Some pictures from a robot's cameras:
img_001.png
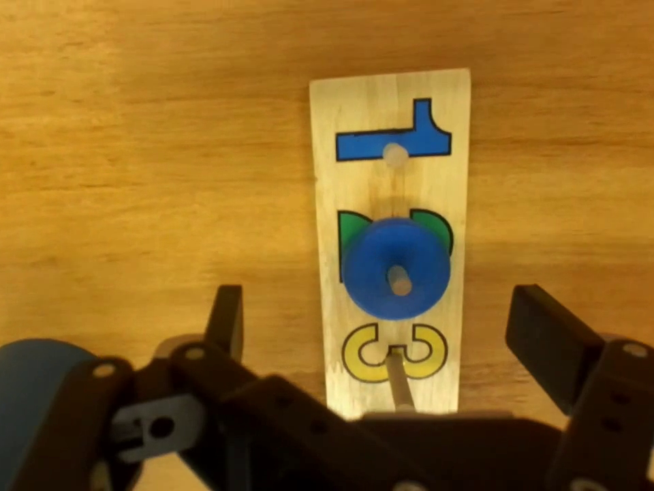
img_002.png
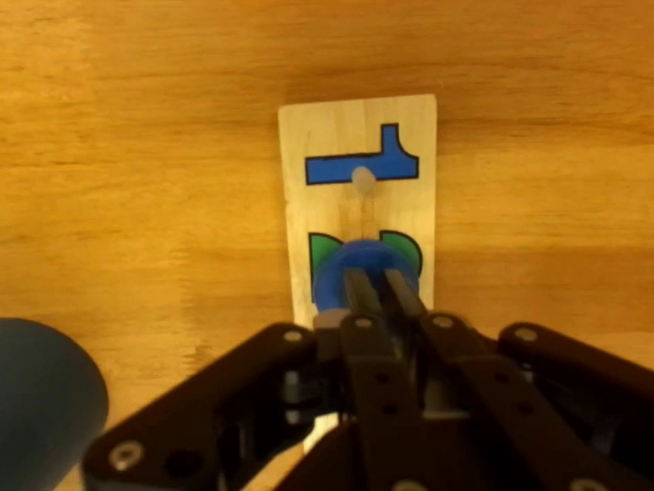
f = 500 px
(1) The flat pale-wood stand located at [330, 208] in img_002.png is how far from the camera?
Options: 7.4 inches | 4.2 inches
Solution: 7.4 inches
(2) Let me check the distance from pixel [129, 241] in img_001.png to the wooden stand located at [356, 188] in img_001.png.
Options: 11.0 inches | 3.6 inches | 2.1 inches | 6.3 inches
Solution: 3.6 inches
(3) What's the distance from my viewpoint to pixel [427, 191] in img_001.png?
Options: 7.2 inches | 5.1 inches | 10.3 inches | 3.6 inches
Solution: 7.2 inches
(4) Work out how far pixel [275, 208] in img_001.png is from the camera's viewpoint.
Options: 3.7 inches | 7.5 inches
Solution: 7.5 inches
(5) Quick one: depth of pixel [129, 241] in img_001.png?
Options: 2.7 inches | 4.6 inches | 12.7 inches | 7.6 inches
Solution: 7.6 inches
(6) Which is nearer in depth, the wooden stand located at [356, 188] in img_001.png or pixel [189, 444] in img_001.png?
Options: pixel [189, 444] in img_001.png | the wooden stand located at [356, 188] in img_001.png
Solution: pixel [189, 444] in img_001.png
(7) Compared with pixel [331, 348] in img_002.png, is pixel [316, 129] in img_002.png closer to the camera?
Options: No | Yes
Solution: No
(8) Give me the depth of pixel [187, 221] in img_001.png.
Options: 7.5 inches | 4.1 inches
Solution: 7.5 inches
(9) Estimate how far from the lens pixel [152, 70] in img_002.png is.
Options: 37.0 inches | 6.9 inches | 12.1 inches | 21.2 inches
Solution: 6.9 inches
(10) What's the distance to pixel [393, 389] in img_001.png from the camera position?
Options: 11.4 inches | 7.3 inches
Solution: 7.3 inches
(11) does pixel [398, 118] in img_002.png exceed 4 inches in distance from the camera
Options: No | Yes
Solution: Yes
